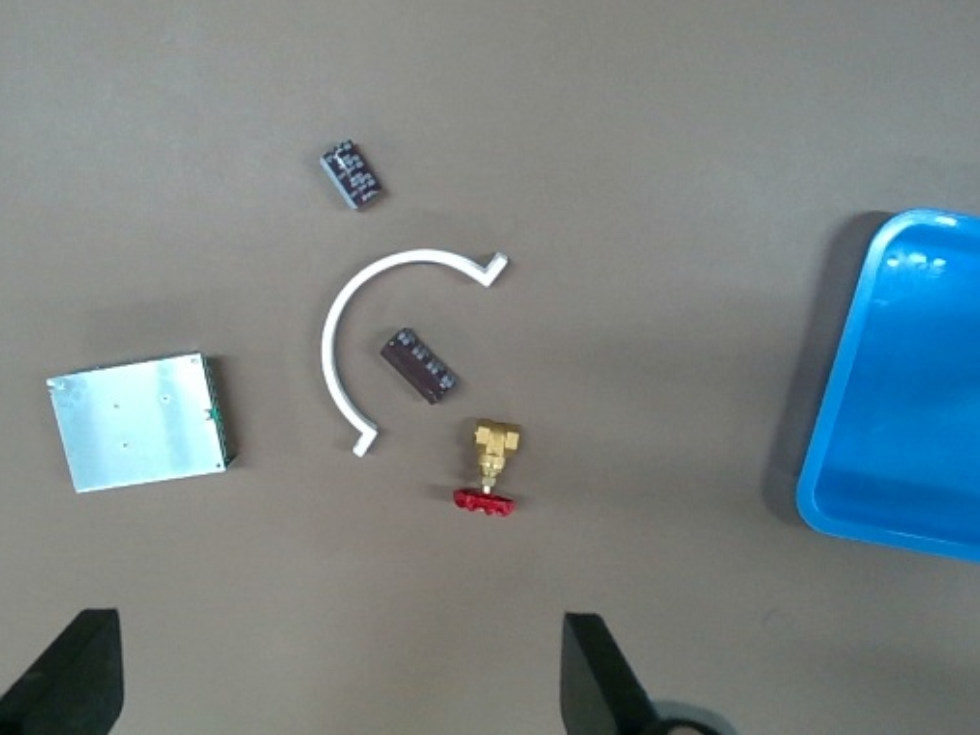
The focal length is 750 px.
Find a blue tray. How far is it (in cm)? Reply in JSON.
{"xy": [903, 458], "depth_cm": 61.8}
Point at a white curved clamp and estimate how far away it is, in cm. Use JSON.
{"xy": [483, 274], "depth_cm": 58.3}
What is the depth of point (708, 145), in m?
0.581
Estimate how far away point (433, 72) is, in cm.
57.9
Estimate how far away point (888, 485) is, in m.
0.622
